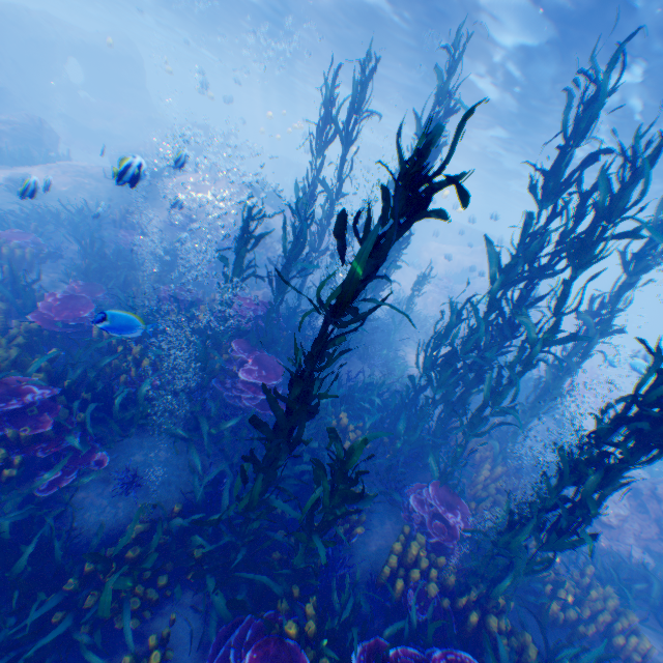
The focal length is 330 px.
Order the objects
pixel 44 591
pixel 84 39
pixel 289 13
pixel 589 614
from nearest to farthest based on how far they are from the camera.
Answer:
pixel 44 591, pixel 589 614, pixel 289 13, pixel 84 39

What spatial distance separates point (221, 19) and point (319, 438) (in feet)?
104

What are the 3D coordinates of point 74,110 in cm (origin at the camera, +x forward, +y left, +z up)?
(2914, 2263, 1944)

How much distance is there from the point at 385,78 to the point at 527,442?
23.8m

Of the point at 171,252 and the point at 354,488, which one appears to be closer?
the point at 354,488

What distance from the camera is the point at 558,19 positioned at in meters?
10.9

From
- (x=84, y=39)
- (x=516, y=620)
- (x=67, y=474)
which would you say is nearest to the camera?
(x=67, y=474)

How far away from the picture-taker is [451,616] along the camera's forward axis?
16.0 ft

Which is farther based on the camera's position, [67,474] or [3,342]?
[3,342]

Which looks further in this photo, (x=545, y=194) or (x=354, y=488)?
(x=354, y=488)

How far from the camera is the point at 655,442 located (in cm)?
377

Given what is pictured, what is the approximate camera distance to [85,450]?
491cm

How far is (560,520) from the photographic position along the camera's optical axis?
4117 mm

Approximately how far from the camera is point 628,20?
32.3 feet

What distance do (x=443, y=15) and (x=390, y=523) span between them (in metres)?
18.0

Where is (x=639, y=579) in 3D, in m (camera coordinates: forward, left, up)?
(7.70, -7.16, -5.77)

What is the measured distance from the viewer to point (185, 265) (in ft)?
43.8

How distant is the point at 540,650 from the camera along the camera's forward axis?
520 centimetres

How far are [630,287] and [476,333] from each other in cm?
389

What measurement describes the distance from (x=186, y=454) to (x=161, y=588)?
1971mm

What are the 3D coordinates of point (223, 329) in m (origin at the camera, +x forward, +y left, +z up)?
(8.21, 2.68, 0.04)

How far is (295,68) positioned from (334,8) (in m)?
15.0

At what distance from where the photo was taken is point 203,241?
14.6m
